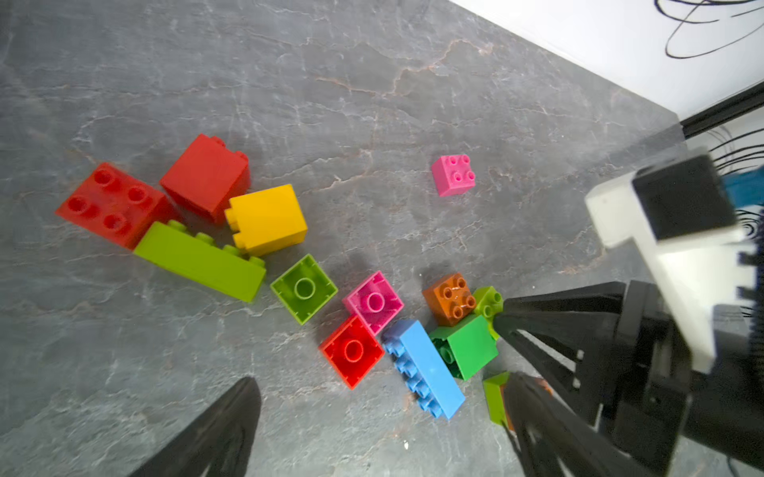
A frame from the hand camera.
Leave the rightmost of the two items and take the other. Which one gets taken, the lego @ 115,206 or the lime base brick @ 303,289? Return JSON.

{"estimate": "the lego"}

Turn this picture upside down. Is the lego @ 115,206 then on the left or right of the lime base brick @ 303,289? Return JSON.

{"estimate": "right"}

